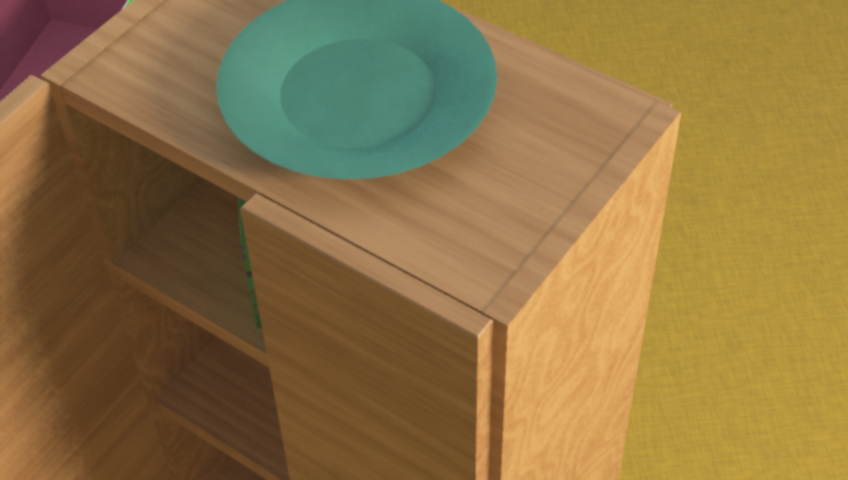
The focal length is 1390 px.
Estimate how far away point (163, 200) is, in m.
0.98
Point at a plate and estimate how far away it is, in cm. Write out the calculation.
Position in the image: (356, 85)
Edges: (216, 89), (495, 89)
Apparent size = 495 - 216 = 279 px
Real size: about 16.1 cm
Distance from the camera = focal length * real size / apparent size = 1390 * 16.1 / 279 = 80.2 cm
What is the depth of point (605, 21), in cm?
189.7
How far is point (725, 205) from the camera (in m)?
1.68
